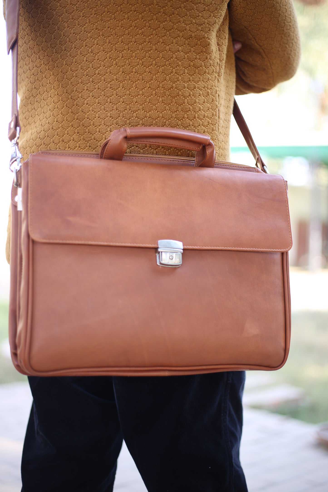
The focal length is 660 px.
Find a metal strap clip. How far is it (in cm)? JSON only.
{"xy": [15, 158], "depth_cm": 97.9}
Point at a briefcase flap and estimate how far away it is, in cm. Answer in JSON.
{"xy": [155, 205], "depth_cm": 97.3}
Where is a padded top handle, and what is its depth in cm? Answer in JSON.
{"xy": [159, 139], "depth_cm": 96.8}
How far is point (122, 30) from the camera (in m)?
0.990
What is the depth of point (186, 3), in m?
0.995
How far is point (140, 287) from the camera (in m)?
0.948
